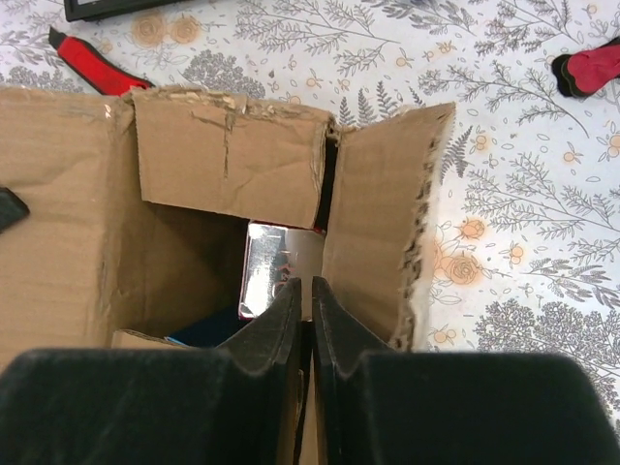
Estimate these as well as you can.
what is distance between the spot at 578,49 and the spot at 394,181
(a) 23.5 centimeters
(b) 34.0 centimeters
(b) 34.0 centimeters
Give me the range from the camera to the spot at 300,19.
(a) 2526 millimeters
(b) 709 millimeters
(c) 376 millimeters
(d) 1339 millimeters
(c) 376 millimeters
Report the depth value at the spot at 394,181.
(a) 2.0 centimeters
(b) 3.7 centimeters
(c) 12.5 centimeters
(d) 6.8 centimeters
(c) 12.5 centimeters
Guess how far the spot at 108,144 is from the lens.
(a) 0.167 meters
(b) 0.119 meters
(a) 0.167 meters
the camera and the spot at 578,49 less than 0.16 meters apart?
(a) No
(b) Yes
(a) No
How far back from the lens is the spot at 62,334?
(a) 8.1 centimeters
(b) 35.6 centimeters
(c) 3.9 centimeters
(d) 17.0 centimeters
(d) 17.0 centimeters
